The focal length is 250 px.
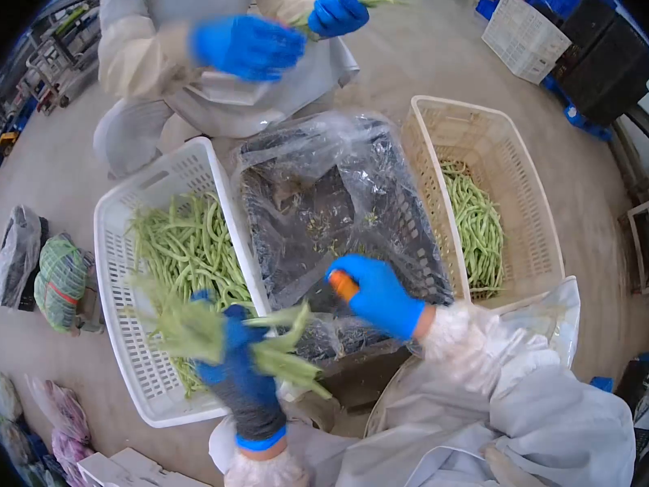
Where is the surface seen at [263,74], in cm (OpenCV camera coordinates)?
(-7.6, -20.5, 24.7)

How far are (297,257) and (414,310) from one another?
34.9cm

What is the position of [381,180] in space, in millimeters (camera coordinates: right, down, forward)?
(137, -152, 579)

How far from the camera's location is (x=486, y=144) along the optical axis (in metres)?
0.777

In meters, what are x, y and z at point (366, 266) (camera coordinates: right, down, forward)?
(0.054, 0.029, 0.320)

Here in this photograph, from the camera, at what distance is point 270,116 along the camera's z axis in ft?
2.251

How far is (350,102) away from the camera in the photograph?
104.8 cm

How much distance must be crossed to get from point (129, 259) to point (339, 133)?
697mm

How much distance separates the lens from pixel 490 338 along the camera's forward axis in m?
0.248

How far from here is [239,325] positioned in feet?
0.735

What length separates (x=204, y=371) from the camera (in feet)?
0.664

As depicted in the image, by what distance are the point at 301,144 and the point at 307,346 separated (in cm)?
42.3

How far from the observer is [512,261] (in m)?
0.707

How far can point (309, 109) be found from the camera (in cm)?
68.8

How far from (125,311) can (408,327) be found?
665 millimetres

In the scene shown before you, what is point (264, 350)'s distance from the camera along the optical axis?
0.772 ft

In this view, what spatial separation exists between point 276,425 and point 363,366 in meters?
0.537

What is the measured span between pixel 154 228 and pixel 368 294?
704 millimetres
